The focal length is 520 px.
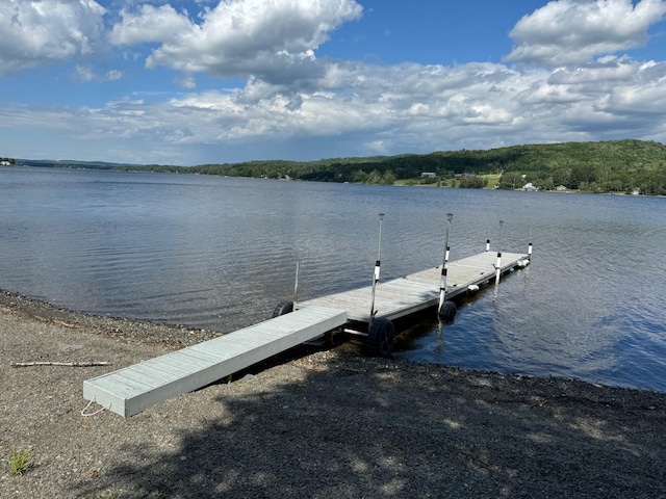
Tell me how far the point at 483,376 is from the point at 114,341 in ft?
26.7

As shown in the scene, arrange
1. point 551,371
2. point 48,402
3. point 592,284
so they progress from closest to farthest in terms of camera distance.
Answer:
point 48,402
point 551,371
point 592,284

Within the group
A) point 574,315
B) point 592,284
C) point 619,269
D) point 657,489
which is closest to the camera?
point 657,489

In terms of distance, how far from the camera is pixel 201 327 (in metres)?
14.6

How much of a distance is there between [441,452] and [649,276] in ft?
81.6

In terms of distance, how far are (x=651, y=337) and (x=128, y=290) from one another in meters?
17.4

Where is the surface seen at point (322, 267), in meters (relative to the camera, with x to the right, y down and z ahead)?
(-0.51, 0.86, 24.34)

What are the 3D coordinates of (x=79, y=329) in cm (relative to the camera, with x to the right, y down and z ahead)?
(-613, 193, 1254)

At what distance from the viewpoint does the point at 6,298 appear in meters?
16.2

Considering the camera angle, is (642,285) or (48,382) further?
(642,285)

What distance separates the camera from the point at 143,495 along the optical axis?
5363 millimetres

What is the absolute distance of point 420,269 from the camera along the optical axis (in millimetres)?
25328

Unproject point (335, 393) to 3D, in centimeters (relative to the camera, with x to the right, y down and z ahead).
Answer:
(5, 252, 905)

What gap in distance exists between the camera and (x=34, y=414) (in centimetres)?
718

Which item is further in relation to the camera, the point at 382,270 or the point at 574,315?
the point at 382,270

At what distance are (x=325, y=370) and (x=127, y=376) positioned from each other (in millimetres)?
4048

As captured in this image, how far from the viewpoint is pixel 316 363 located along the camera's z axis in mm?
11086

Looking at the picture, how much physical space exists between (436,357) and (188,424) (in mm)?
7805

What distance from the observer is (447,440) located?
7145mm

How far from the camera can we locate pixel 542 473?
252 inches

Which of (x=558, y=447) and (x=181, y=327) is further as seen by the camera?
(x=181, y=327)

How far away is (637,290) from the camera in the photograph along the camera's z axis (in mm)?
22859

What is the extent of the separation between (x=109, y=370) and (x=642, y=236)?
160 ft
